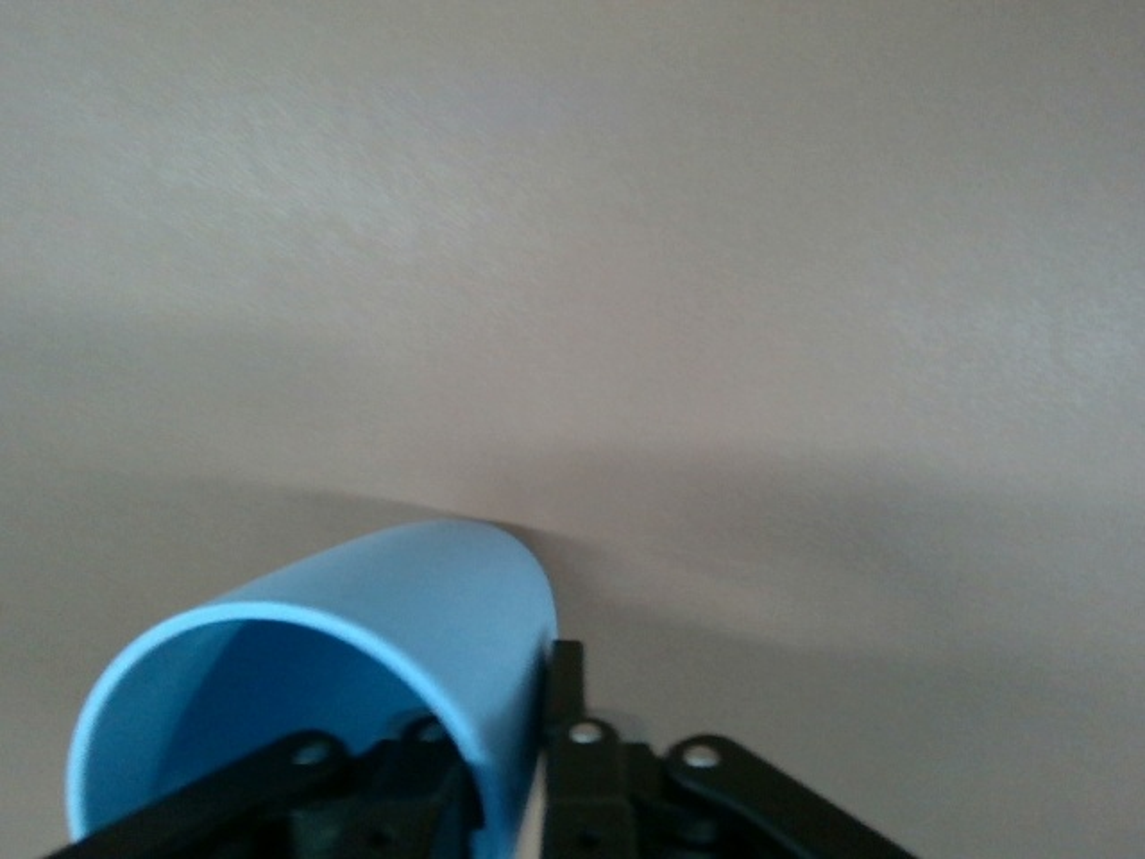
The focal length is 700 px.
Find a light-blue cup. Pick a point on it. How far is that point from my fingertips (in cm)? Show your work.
Where the fingertips would meet: pixel (531, 684), depth ≈ 16.4 cm
Light-blue cup: pixel (403, 621), depth ≈ 11.9 cm
Forward = object depth - fingertip depth = 11.9 - 16.4 = -4.5 cm
Right of the fingertips ≈ -1.9 cm
Down from the fingertips ≈ -2.7 cm
Straight-line distance = √(forward² + right² + down²) = √((-4.5)² + (-1.9)² + (-2.7)²) = 5.6 cm
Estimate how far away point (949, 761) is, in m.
0.222
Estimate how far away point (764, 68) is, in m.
0.196
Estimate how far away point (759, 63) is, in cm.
19.6
